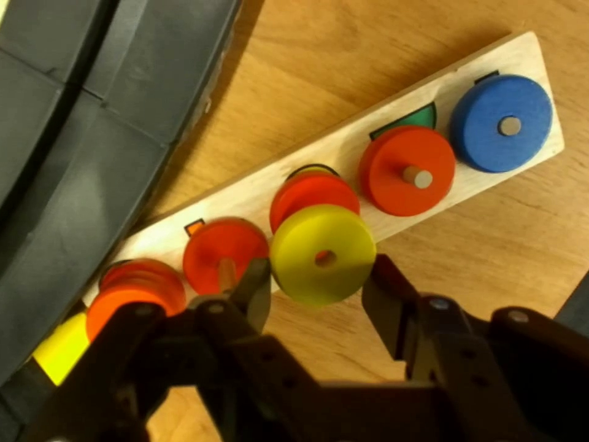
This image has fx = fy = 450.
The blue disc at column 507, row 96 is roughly 3 cm across.
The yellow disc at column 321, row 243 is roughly 4 cm across.
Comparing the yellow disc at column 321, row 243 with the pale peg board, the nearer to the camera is the yellow disc.
